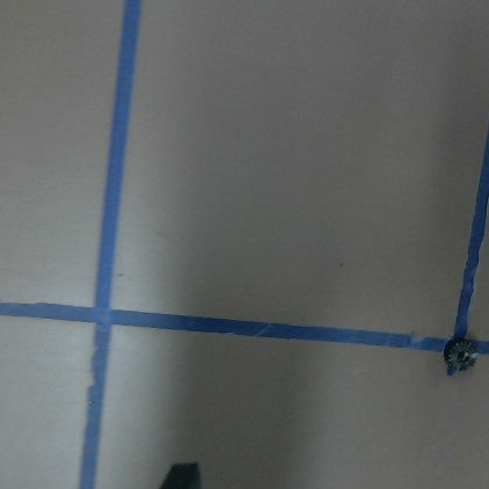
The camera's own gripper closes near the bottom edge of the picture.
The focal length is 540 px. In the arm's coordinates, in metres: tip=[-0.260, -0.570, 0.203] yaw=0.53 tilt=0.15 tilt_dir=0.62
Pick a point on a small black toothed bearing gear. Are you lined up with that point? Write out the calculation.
Small black toothed bearing gear: pixel (461, 350)
Where the gripper would land: (294, 334)
Gap right in the picture ~ 0.119 m
Gap up in the picture ~ -0.017 m
Picture right, in the arm's axes = (cos(yaw), sin(yaw)) = (cos(0.53), sin(0.53)) = (0.863, 0.506)
Picture up, in the arm's axes = (-sin(yaw), cos(yaw)) = (-0.506, 0.863)
Move = gap right * picture right + gap up * picture up = 0.119 * (0.863, 0.506) + (-0.017) * (-0.506, 0.863) = (0.111, 0.046) m
New position = tip + move = (-0.260, -0.570) + (0.111, 0.046) = (-0.149, -0.524) m
Length of the move = sqrt(0.111**2 + 0.046**2) = 0.120 m
Lined up (within 0.02 m)? 0.120 >= 0.02, so no
